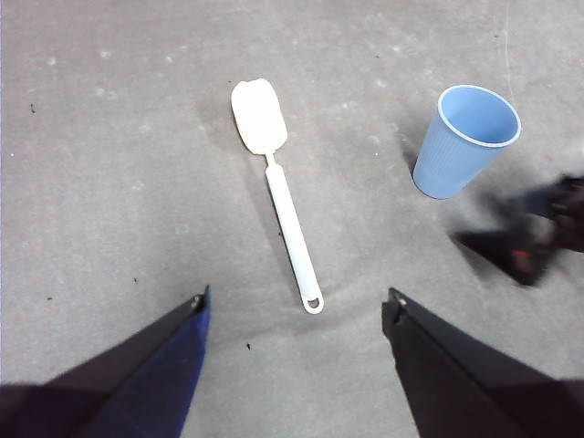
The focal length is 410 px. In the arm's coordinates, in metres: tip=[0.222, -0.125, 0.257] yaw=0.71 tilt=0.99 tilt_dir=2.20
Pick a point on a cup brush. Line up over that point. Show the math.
Cup brush: pixel (278, 195)
Where the gripper would land: (264, 435)
Offset right in the picture ≈ 0.005 m
Offset up in the picture ≈ 0.222 m
Picture right, in the arm's axes = (cos(yaw), sin(yaw)) = (cos(0.71), sin(0.71)) = (0.758, 0.652)
Picture up, in the arm's axes = (-sin(yaw), cos(yaw)) = (-0.652, 0.758)
Move = offset right · picture right + offset up · picture up = 0.005 · (0.758, 0.652) + 0.222 · (-0.652, 0.758) = (-0.141, 0.172) m
Goal = tip + move = (0.222, -0.125) + (-0.141, 0.172) = (0.081, 0.047) m
Distance to move = √((-0.141)² + 0.172²) = 0.222 m
Lined up before moving (within 0.02 m)? 0.222 ≥ 0.02, so no
